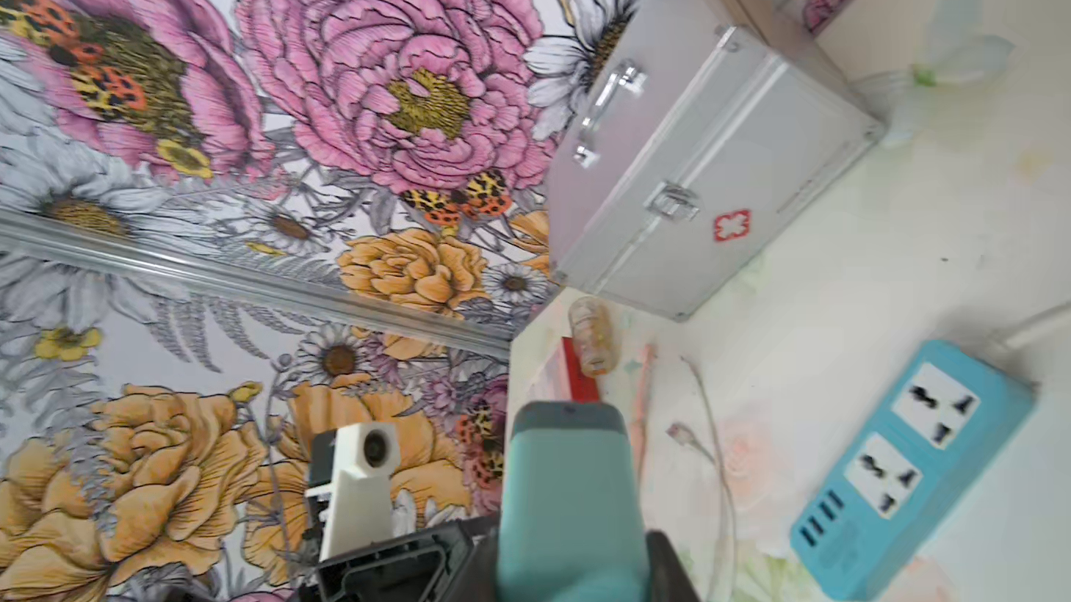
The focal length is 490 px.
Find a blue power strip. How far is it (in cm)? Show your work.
Position in the image: (953, 409)
Endpoints: (822, 589), (985, 365)
Span in pixels = sqrt((985 - 822)^2 + (589 - 365)^2) = 277 px
Real span: about 16.2 cm
Depth = focal length * real span / span in pixels = 490 * 16.2 / 277 = 28.7 cm
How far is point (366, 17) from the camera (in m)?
0.489
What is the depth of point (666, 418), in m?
0.528
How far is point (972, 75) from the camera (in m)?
0.337
